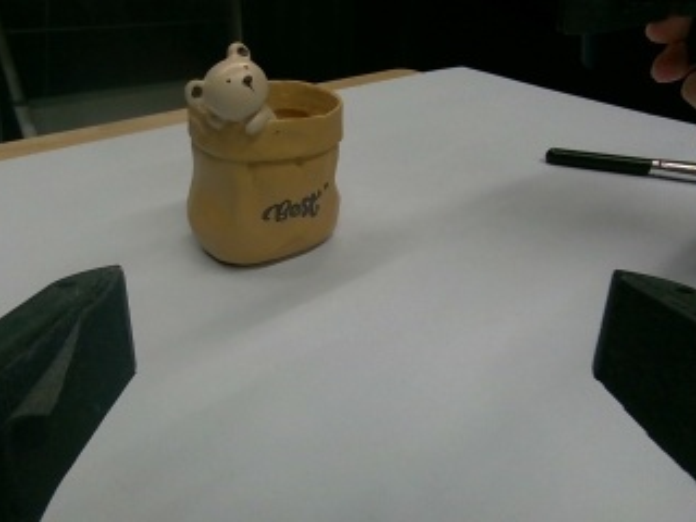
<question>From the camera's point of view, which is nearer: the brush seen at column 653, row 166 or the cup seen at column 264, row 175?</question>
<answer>The cup.</answer>
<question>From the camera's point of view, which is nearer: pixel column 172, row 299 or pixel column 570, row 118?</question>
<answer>Pixel column 172, row 299.</answer>
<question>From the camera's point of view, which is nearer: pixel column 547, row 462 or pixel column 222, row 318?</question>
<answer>Pixel column 547, row 462.</answer>
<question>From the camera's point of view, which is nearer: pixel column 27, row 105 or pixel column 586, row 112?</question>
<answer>Pixel column 586, row 112.</answer>
